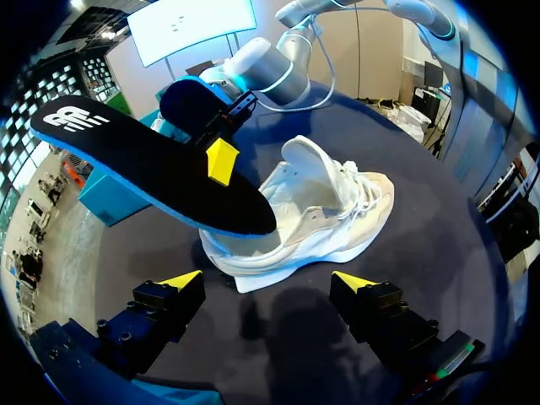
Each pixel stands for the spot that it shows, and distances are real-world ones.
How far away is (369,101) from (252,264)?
2.955 m

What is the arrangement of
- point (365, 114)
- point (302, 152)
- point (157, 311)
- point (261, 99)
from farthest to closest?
point (261, 99) → point (365, 114) → point (302, 152) → point (157, 311)

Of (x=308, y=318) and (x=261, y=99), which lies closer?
(x=308, y=318)

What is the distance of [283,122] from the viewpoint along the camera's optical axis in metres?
0.489

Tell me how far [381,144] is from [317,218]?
0.359 metres

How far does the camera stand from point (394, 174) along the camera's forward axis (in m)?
0.306

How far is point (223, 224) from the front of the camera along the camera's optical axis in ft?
0.419

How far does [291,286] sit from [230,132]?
0.691 ft

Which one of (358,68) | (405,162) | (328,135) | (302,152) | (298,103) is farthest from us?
(358,68)

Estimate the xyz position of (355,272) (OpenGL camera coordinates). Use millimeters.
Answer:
(123, -93, -218)

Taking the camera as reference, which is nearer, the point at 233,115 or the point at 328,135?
the point at 233,115

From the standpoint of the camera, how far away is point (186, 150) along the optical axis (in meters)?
0.130

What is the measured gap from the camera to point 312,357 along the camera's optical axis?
0.160 metres

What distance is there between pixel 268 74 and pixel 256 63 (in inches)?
1.34

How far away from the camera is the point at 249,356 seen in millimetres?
173

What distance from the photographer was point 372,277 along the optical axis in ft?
0.681

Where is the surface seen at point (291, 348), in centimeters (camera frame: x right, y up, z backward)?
(2.9, -18.1, -17.3)

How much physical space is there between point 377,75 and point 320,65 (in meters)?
0.948

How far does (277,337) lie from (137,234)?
1.191ft

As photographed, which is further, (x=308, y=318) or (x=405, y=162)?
(x=405, y=162)

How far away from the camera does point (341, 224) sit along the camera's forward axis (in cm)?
18.7

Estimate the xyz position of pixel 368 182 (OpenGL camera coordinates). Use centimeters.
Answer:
(13.3, 3.2, -21.0)

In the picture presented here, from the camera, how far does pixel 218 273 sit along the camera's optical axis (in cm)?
25.4
